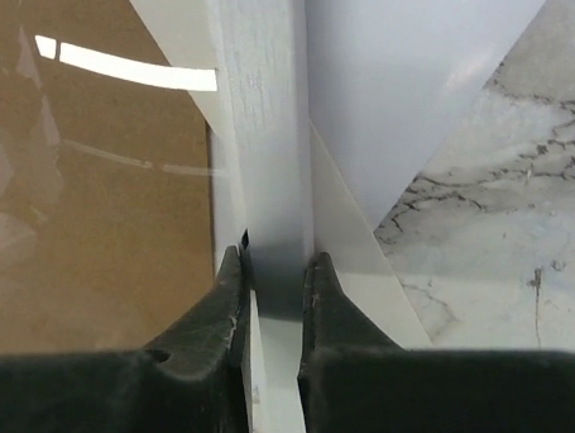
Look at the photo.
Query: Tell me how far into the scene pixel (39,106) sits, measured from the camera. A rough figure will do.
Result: 14 cm
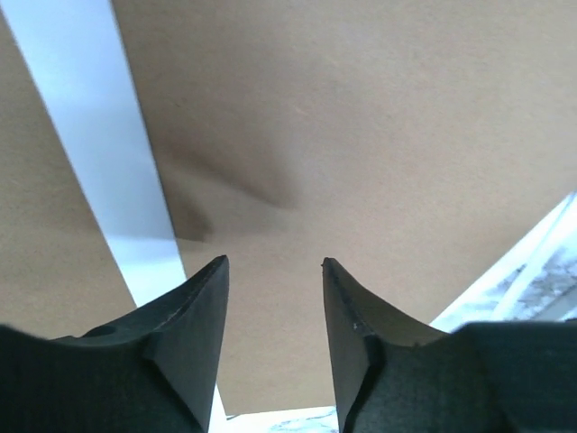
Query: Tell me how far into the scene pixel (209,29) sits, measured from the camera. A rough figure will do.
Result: 10 cm
